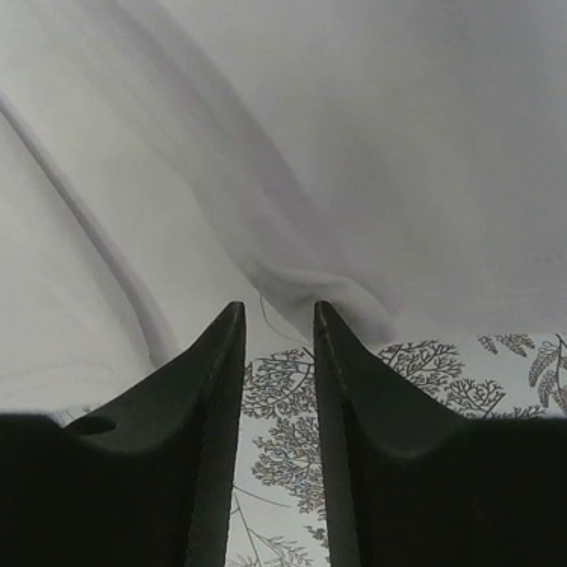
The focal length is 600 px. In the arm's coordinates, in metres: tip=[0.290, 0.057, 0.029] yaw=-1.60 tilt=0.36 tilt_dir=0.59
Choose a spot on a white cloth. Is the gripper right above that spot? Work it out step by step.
White cloth: pixel (348, 52)
Going straight down, the gripper lands at: (291, 273)
Gap right in the image ~ 0.012 m
Gap up in the image ~ 0.060 m
Image right, in the arm's axes = (cos(yaw), sin(yaw)) = (cos(-1.60), sin(-1.60)) = (-0.029, -1.000)
Image up, in the arm's axes = (-sin(yaw), cos(yaw)) = (1.000, -0.029)
Move = gap right * image right + gap up * image up = 0.012 * (-0.029, -1.000) + 0.060 * (1.000, -0.029) = (0.060, -0.014) m
Goal = tip + move = (0.290, 0.057) + (0.060, -0.014) = (0.350, 0.043) m
Distance to move = sqrt(0.060**2 + (-0.014)**2) = 0.062 m
Lined up (within 0.02 m)? 0.062 >= 0.02, so no
